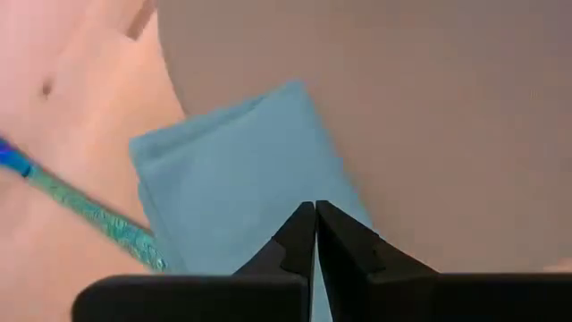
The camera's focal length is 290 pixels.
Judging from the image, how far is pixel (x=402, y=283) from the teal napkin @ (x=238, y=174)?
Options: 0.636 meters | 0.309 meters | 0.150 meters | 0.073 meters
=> 0.150 meters
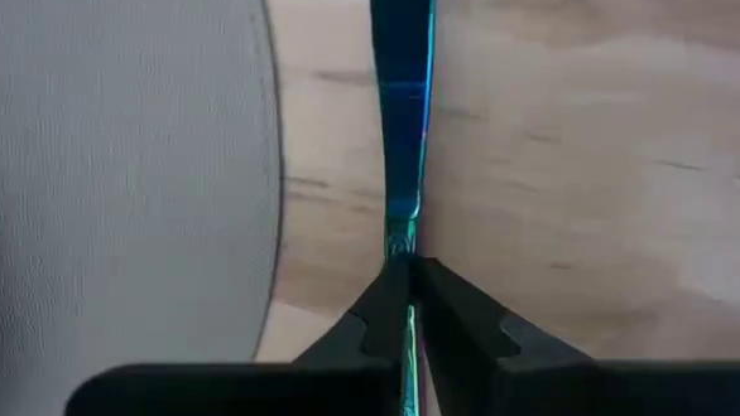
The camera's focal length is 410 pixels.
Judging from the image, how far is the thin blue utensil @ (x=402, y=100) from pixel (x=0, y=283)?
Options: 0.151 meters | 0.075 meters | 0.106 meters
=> 0.151 meters
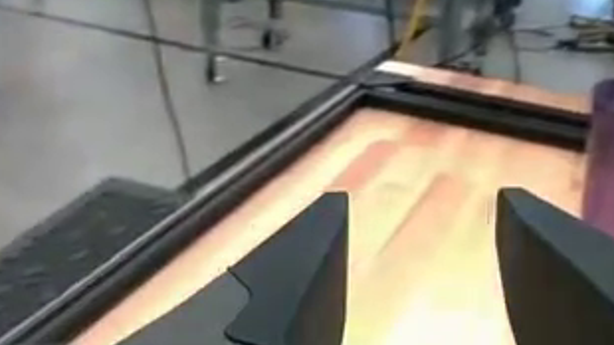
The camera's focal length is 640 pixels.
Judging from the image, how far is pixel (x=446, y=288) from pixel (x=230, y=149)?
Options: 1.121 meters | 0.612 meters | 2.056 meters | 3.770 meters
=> 2.056 meters
